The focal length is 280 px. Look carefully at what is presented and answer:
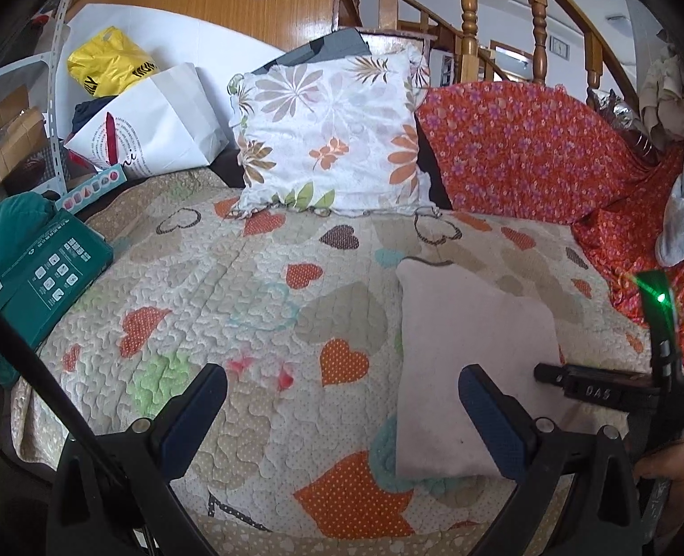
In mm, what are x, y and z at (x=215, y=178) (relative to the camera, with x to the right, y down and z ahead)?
(-368, -293, 702)

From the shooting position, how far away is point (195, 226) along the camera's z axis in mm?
506

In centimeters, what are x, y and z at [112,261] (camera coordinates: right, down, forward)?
(-44.6, -3.6, 39.4)

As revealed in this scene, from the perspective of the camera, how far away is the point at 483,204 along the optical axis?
635mm

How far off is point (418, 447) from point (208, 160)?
2.595 feet

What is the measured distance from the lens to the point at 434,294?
0.32 m

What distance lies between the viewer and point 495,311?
0.28m

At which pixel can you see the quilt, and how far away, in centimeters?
(240, 298), 36.4 centimeters

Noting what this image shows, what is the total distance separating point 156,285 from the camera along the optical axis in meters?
0.37

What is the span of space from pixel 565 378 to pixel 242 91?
0.81 metres

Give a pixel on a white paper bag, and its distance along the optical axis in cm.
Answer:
(150, 124), 49.3 cm

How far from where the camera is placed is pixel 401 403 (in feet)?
0.66

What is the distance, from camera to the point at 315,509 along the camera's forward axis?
6.45 inches

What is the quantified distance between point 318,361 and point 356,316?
0.09 metres

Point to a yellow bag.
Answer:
[106,72]

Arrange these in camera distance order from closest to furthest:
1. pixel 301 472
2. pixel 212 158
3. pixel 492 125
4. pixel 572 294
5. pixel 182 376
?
pixel 301 472, pixel 182 376, pixel 572 294, pixel 492 125, pixel 212 158

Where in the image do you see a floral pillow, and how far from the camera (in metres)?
(328, 133), 0.520 metres

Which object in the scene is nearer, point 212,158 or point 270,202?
point 270,202

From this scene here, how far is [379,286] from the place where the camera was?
1.280 ft

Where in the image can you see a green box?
(44, 277)

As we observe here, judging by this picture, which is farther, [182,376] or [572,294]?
[572,294]

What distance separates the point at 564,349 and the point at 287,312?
40.3cm
